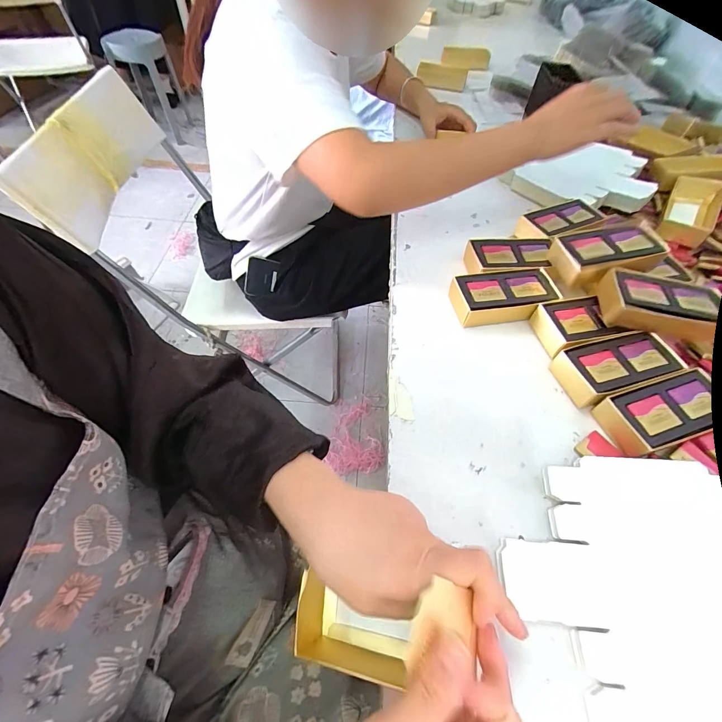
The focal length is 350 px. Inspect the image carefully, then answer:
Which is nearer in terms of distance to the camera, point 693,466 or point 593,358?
point 693,466

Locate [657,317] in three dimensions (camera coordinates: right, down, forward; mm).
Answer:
(301, -44, 356)

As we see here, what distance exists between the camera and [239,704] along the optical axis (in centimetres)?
29.5

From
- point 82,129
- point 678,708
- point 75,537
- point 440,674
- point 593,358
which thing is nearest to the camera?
point 440,674

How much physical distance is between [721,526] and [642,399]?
111 mm

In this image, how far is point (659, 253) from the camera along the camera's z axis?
1.308 feet

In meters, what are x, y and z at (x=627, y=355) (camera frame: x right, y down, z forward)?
(0.273, -0.005, 0.359)

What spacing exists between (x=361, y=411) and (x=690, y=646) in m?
0.919

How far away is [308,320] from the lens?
0.805 m

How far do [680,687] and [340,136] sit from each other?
53.7 cm

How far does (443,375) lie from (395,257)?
193 millimetres

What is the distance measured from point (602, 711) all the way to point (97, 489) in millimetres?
357

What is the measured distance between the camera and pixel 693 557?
0.910ft

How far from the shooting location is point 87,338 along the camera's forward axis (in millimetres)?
233

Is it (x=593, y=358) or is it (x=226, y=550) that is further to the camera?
(x=593, y=358)

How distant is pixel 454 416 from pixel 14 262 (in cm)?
33.8

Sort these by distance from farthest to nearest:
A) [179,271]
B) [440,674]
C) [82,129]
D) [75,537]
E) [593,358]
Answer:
[179,271] > [82,129] > [593,358] > [75,537] > [440,674]

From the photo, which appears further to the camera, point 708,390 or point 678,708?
point 708,390

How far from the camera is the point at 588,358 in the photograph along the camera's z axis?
1.163 ft

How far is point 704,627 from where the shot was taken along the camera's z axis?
0.254 metres

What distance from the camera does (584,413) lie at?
352 millimetres

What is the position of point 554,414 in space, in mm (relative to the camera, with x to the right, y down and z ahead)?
(194, 54, 353)

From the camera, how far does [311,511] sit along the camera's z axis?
0.748 feet
